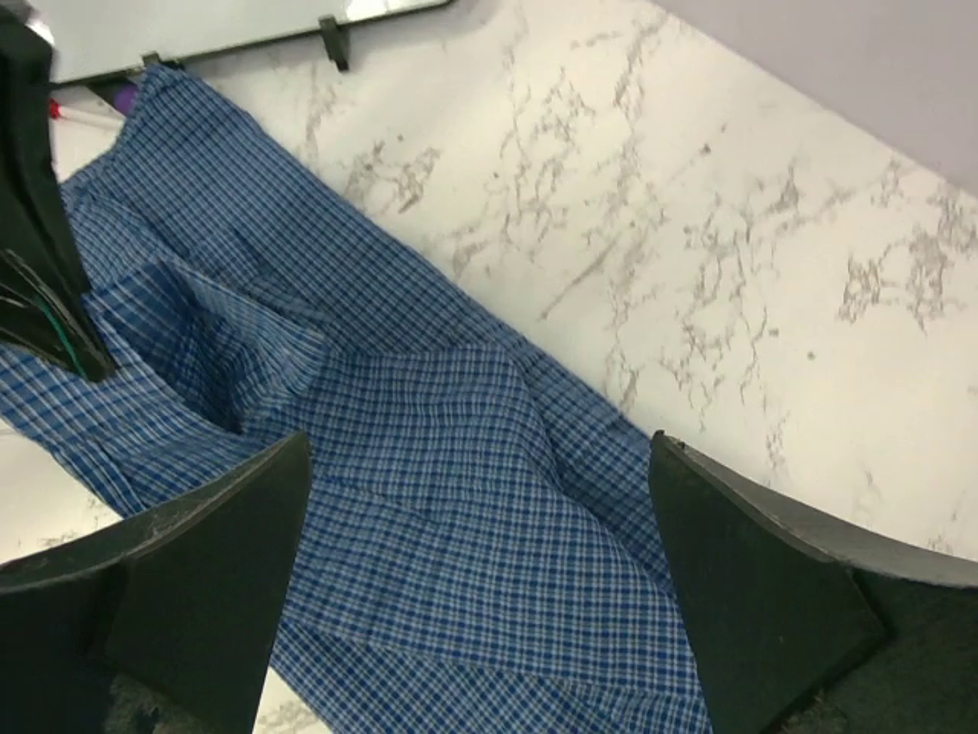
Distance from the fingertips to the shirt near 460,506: 21 cm.
